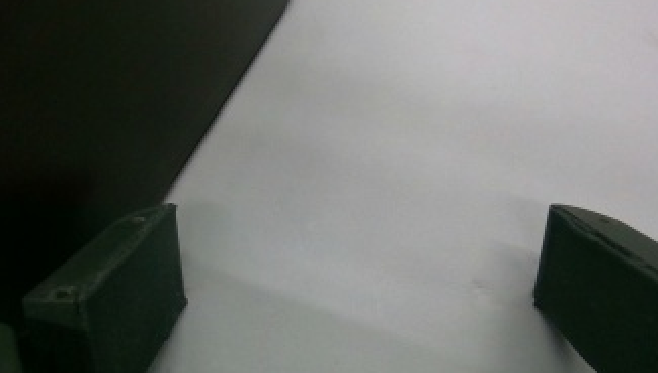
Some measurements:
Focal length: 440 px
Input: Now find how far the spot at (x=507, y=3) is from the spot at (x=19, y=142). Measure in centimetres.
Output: 19.1cm.
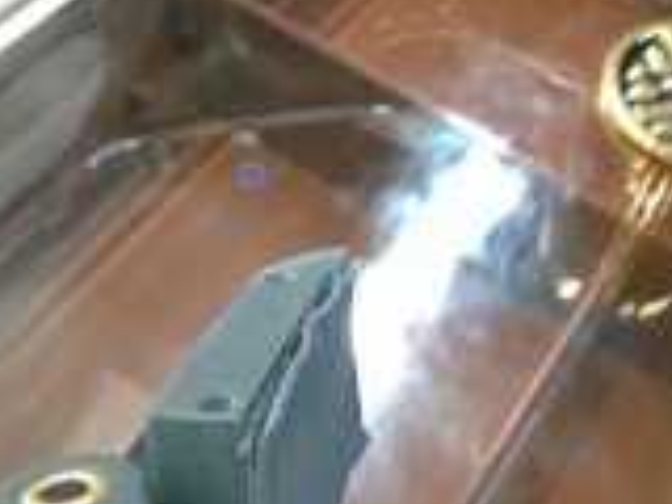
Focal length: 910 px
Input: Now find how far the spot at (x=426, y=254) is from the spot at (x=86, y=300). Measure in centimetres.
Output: 7.9cm.
